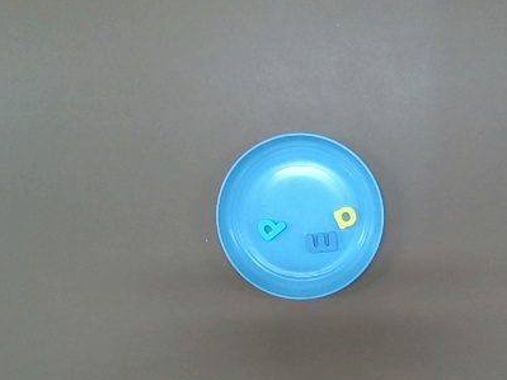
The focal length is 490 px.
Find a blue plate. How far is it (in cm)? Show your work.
Location: (301, 210)
Opposite edges: (216, 216), (383, 216)
Span in pixels = 383 − 216 = 167 px
Actual span ≈ 19.6 cm
Distance = focal length × actual span / span in pixels = 490 × 19.6 / 167 = 57.5 cm
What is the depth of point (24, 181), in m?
0.603
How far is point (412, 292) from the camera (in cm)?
61.3
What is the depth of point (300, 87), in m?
0.585
